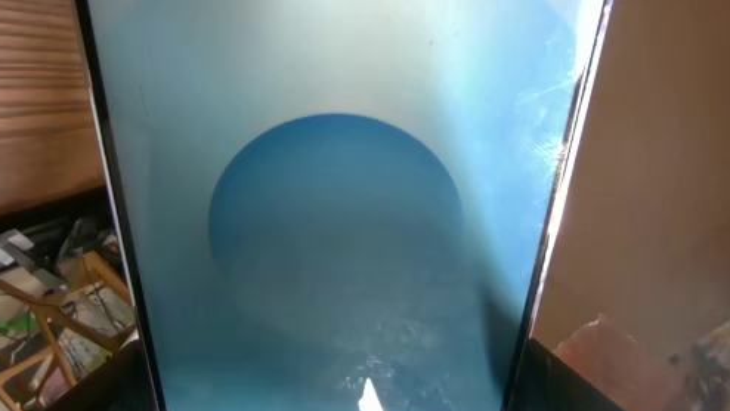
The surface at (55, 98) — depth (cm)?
I'd estimate 30.9cm.
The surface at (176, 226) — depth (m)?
Roughly 0.074m.
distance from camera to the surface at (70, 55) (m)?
0.291m.
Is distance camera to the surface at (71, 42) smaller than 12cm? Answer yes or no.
No.
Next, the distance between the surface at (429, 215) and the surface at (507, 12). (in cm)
~3.1cm
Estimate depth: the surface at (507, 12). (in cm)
Close to 6.5cm.
